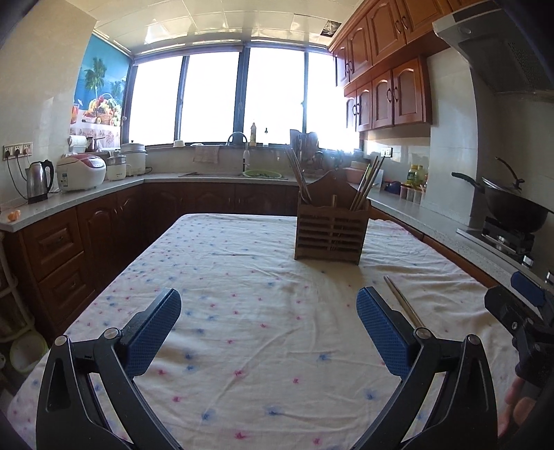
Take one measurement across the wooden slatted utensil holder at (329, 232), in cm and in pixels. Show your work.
Real size ≈ 19.3 cm
Opposite edges: (329, 260), (337, 170)
Size in the image = √((337 - 329)² + (260 - 170)²) = 90 px
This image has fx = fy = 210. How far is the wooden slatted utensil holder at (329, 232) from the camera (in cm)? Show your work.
Depth = focal length · real size / size in the image = 210 · 19.3 / 90 = 45.0 cm
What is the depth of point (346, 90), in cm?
162.9
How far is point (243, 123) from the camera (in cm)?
197.2
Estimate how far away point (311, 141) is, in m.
1.710
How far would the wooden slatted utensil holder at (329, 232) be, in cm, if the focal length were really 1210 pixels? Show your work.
Depth = focal length · real size / size in the image = 1210 · 19.3 / 90 = 259.5 cm
